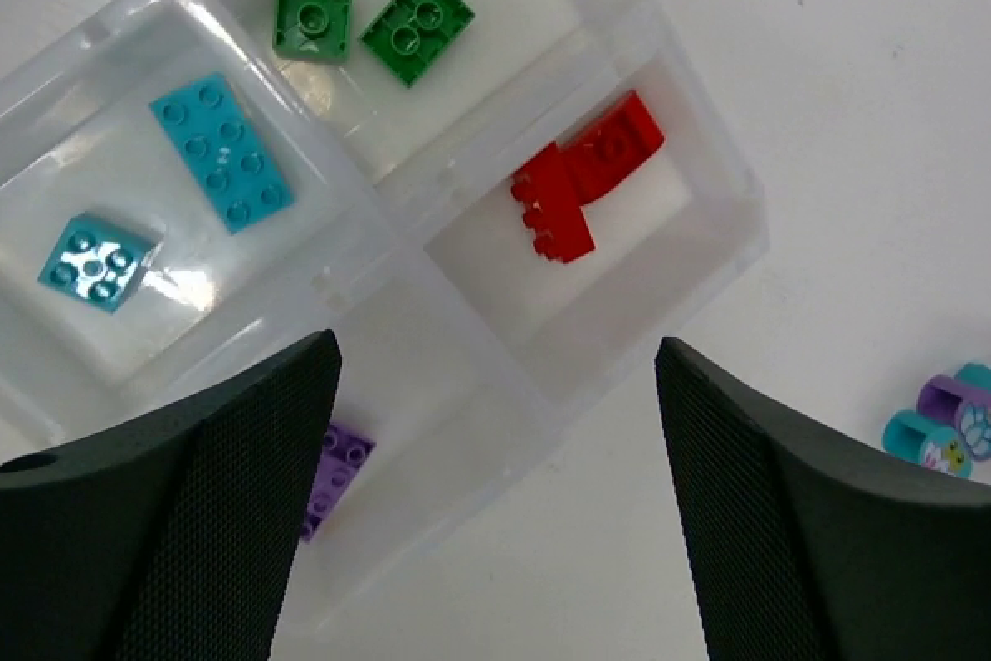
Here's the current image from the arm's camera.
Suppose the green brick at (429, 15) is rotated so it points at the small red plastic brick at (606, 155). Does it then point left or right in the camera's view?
Right.

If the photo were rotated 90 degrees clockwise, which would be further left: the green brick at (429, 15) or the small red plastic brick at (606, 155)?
The small red plastic brick.

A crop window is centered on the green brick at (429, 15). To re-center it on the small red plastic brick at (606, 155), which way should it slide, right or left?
Right.

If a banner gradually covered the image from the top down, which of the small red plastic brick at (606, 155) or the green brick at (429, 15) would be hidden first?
The green brick.

